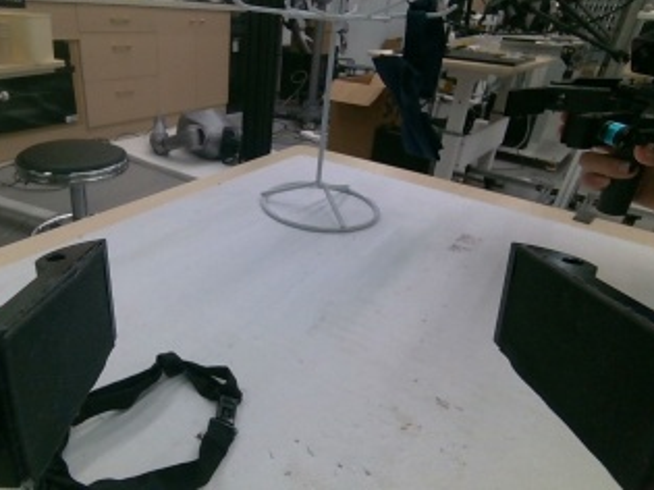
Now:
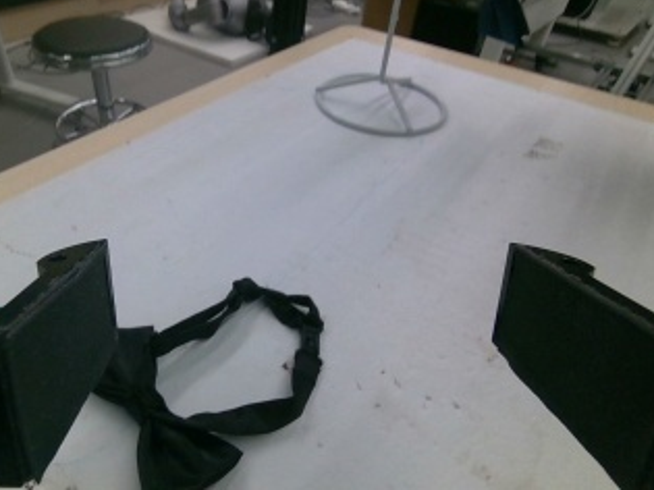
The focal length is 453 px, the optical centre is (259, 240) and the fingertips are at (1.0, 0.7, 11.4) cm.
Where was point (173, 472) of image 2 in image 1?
out of view
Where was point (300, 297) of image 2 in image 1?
[219, 369]
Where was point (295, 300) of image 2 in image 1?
[215, 372]
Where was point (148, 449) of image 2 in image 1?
out of view
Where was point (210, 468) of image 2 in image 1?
out of view
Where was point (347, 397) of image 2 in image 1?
[259, 466]
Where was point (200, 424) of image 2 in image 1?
[100, 489]
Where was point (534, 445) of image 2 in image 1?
out of view
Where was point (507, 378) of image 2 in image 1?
[420, 446]
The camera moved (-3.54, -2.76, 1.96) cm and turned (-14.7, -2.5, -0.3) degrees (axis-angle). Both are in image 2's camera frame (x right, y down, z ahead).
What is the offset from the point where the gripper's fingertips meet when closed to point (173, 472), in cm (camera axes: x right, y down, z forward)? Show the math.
In image 1: out of view, so can't triangulate
Depth: about 18.5 cm
Right of the camera: about -3.6 cm
Down from the camera: about 9.6 cm
Offset = (right, down, depth) - fingertips = (-3.6, 9.6, 18.5) - (1.0, 0.7, 11.4) = (-4.6, 8.9, 7.1) cm
If I closed now, would that point be between the fingertips? no
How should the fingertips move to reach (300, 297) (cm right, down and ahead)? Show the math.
In image 1: (219, 369)
Lens distortion: small
Corrected for the turn = (219, 369) rotated by (14.7, 2.5, 0.3) degrees = (240, 249)
Parallax in x = 240 - 300 = -60 px
Pixels from centre = 240 - 259 = -19 px
Depth = (focal length * move right - pixels from centre * move ahead) / parallax = (453 * (-3.54) - (-19) * 1.96) / (-60) = (-1603.62 - (-37.24)) / (-60) = -1566.38 / (-60) = 26.1 cm
Right of the camera = (x - centre x) * depth / focal length = (300 - 259) * 26.1 / 453 = 2.4 cm
Down from the camera = (y - centre y) * depth / focal length = (297 - 240) * 26.1 / 453 = 3.3 cm
Offset = (right, down, depth) - fingertips = (2.4, 3.3, 26.1) - (1.0, 0.7, 11.4) = (1.4, 2.6, 14.7) cm
If I closed now, would that point be between the fingertips? no
